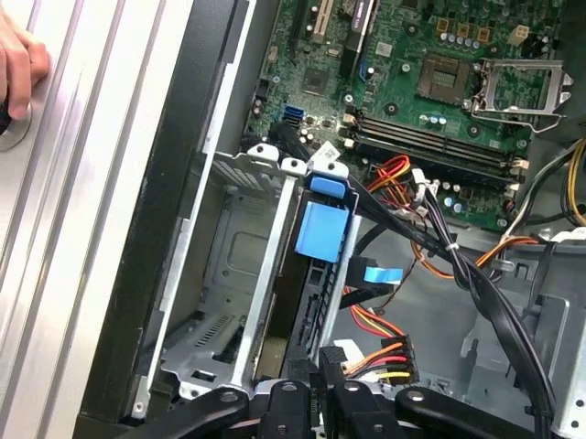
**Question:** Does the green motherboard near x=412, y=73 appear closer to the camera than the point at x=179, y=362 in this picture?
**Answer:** no

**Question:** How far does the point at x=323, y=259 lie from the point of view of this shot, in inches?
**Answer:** ~7.0 in

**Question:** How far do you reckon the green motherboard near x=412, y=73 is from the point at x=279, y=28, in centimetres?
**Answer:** ~12.5 cm

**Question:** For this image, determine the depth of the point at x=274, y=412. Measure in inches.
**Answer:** ~3.8 in

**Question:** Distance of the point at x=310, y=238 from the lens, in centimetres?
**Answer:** ~17.8 cm

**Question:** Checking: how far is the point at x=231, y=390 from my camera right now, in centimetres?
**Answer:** ~10.8 cm

